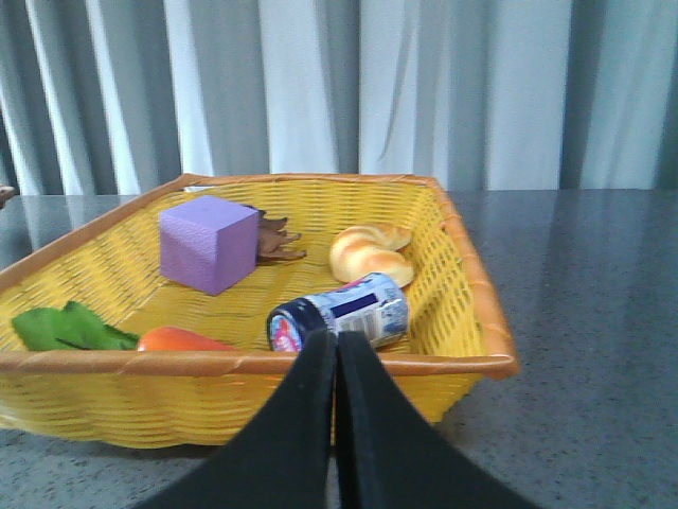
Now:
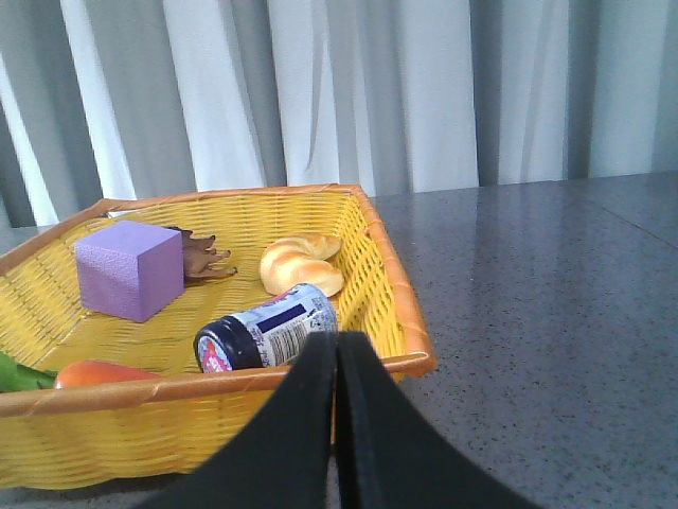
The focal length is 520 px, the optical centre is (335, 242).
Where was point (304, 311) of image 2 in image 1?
[376, 300]
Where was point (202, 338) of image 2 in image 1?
[276, 317]
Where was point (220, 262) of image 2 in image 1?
[290, 244]
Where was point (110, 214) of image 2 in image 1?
[191, 189]
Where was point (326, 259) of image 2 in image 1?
[397, 250]
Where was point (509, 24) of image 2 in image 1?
[608, 21]
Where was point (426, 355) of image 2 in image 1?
[510, 359]
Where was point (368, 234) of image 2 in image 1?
[443, 229]
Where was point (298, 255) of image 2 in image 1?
[369, 243]
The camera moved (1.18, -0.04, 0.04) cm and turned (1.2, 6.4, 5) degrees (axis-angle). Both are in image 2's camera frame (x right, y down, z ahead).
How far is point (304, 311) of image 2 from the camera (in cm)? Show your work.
Same point in image 1: (376, 300)
Lens distortion: small
With the camera's turn undone = (376, 300) rotated by (-1.2, -6.4, -5) degrees = (323, 310)
Parallax in x = 323 - 304 = 19 px
Pixels from centre = 323 - 335 = -12 px
Depth = (focal length * move right - pixels from centre * move ahead) / parallax = (520 * 1.18 - (-12) * 0.04) / 19 = (613.6 - (-0.48)) / 19 = 614.08 / 19 = 32.3 cm
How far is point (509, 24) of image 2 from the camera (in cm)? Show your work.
Same point in image 1: (608, 21)
Lens distortion: small
With the camera's turn undone = (608, 21) rotated by (-1.2, -6.4, -5) degrees = (518, 25)
Parallax in x = 518 - 509 = 9 px, too small to triangulate
Depth by eye ≈ 69.1 cm
